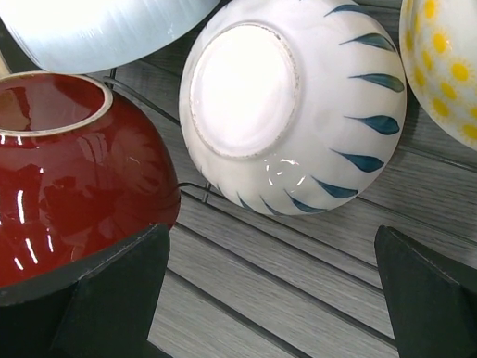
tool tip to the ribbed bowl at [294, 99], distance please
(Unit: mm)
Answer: From the end effector fingertips to the ribbed bowl at [294, 99] it is 55 millimeters.
